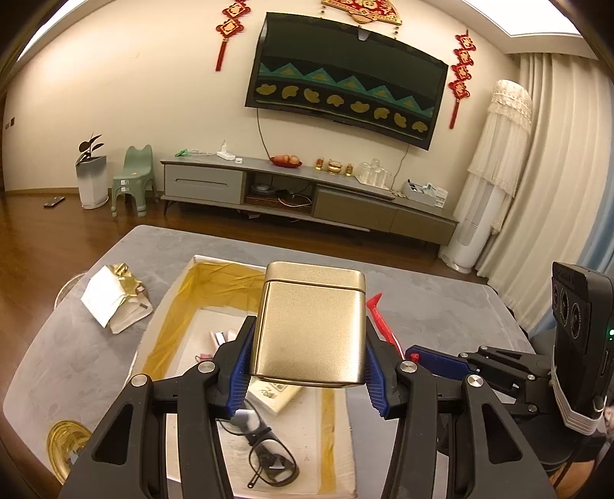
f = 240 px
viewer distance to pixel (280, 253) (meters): 0.621
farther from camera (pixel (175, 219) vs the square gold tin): pixel (175, 219)
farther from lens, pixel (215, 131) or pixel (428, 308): pixel (215, 131)
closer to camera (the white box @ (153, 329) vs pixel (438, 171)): white box @ (153, 329)
